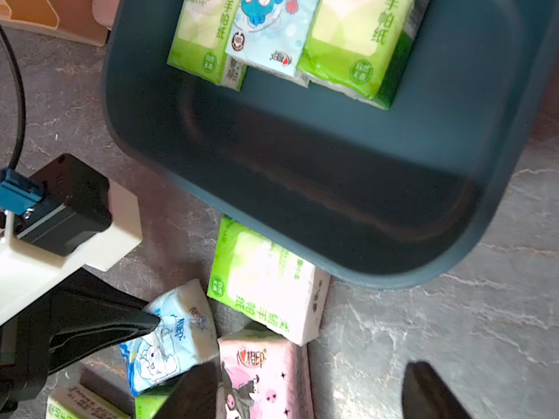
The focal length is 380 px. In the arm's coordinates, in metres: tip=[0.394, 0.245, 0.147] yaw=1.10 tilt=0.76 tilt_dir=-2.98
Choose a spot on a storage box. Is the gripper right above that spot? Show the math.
Storage box: pixel (296, 164)
Spot straight below the gripper: (424, 298)
Offset right in the image ≈ -0.077 m
Offset up in the image ≈ 0.072 m
Image right, in the arm's axes = (cos(yaw), sin(yaw)) = (cos(1.10), sin(1.10)) = (0.454, 0.891)
Image up, in the arm's axes = (-sin(yaw), cos(yaw)) = (-0.891, 0.454)
Move = offset right × image right + offset up × image up = -0.077 × (0.454, 0.891) + 0.072 × (-0.891, 0.454) = (-0.099, -0.036) m
Target = tip + move = (0.394, 0.245) + (-0.099, -0.036) = (0.295, 0.209) m
Distance to move = √((-0.099)² + (-0.036)²) = 0.105 m
Lined up (within 0.02 m)? 0.105 ≥ 0.02, so no
